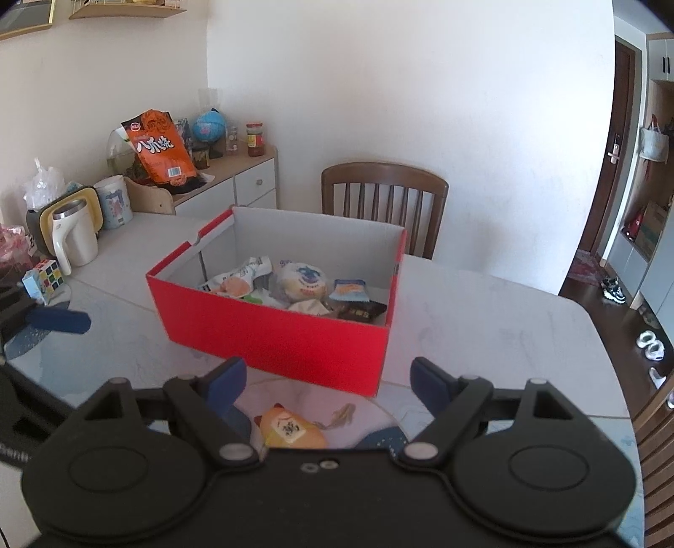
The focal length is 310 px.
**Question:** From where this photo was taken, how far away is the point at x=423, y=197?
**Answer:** 106.8 centimeters

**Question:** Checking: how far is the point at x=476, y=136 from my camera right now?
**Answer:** 90.4 centimeters

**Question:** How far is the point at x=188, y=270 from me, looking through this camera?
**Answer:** 39.7 centimeters

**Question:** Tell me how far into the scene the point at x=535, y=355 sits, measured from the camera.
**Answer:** 36.9 centimeters

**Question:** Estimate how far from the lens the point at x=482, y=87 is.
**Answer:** 79.4 centimeters

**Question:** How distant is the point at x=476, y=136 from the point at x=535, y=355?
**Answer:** 84.5 centimeters

